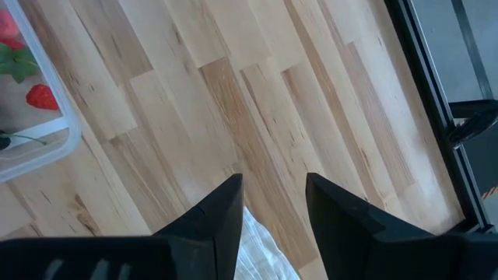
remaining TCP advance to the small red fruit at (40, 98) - 14.5 centimeters
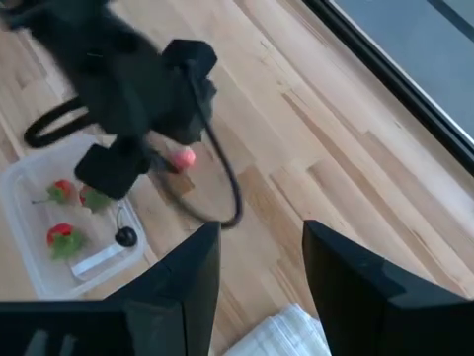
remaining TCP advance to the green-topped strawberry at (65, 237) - 23.0 centimeters
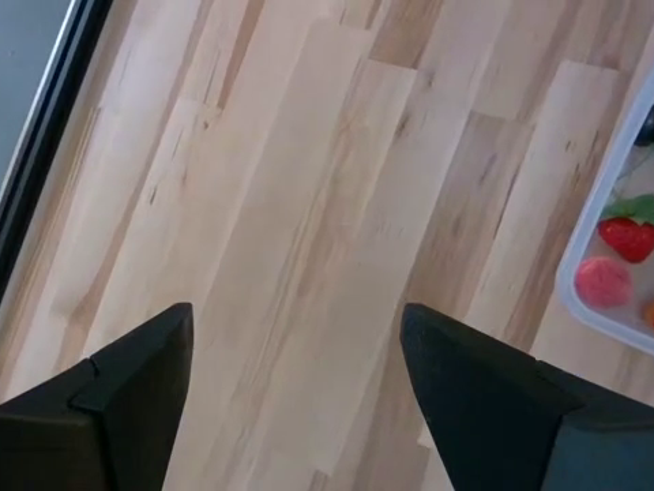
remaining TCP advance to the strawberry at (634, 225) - 14.5 centimeters
